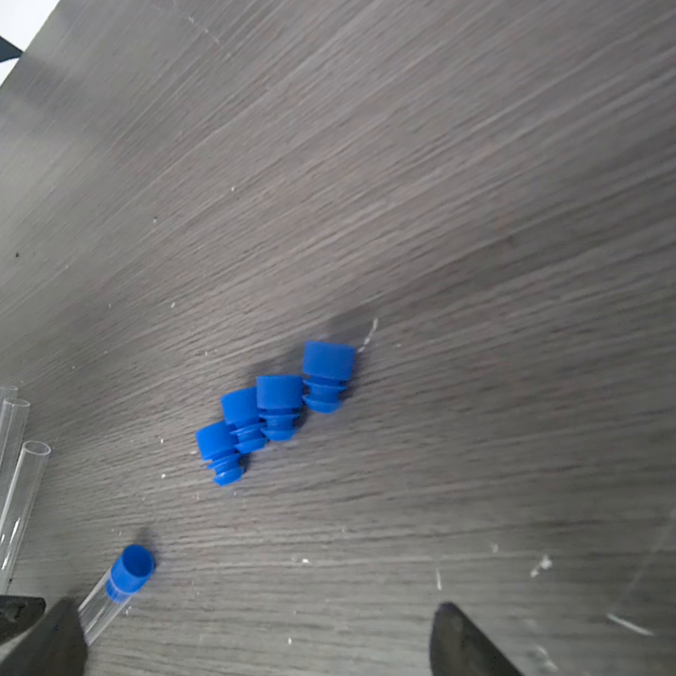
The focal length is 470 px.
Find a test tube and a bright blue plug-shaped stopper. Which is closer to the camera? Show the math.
Test tube: pixel (125, 577), depth ≈ 19.7 cm
Bright blue plug-shaped stopper: pixel (217, 445), depth ≈ 17.0 cm
Compare the depths: 17.0 < 19.7
Answer: bright blue plug-shaped stopper
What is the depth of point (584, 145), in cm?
12.1
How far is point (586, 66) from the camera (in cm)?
12.3
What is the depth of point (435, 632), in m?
0.084
